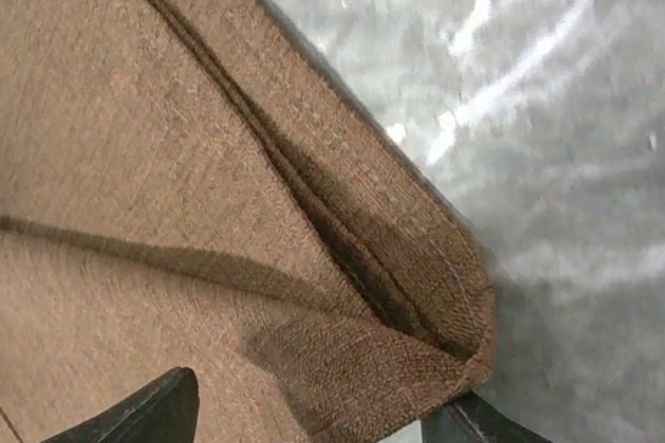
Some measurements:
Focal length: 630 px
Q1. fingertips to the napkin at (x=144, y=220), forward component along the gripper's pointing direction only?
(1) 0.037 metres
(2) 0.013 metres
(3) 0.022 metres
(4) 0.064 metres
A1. (4) 0.064 metres

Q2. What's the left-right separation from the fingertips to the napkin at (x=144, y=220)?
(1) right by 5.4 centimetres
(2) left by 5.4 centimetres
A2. (2) left by 5.4 centimetres

